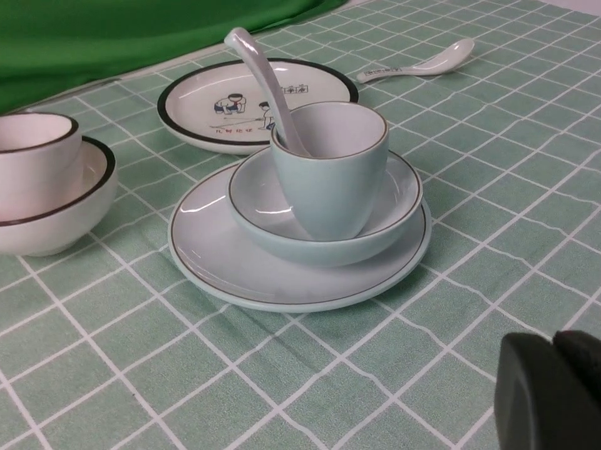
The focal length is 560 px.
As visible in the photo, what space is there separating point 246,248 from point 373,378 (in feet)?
0.434

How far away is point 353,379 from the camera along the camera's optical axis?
1.010ft

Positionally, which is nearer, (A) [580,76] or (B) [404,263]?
(B) [404,263]

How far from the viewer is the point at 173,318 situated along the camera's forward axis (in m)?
0.349

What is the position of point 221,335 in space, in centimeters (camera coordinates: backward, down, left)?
(-33.7, 6.6, 4.7)

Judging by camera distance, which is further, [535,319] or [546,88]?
[546,88]

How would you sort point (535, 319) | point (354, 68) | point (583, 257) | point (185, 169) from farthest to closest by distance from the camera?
point (354, 68) → point (185, 169) → point (583, 257) → point (535, 319)

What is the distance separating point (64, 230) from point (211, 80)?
0.285 meters

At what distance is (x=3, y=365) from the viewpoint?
32.7 centimetres

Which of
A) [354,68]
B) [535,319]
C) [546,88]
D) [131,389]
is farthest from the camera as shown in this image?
[354,68]

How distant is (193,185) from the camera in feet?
1.406

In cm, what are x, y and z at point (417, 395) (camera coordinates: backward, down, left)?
(-29.8, 9.1, -6.2)

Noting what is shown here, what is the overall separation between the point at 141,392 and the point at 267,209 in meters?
0.140

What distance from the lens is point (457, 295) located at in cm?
35.4

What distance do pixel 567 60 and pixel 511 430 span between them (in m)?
0.654

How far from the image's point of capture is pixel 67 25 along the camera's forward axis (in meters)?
0.598

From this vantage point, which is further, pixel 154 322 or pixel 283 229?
pixel 283 229

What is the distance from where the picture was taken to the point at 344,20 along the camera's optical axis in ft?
2.565

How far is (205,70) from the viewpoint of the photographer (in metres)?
0.596

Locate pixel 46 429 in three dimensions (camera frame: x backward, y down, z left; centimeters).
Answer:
(-29.2, 10.4, 12.9)

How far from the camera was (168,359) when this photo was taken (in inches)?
12.79

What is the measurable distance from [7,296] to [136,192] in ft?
0.419

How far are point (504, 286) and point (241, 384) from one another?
0.584 feet
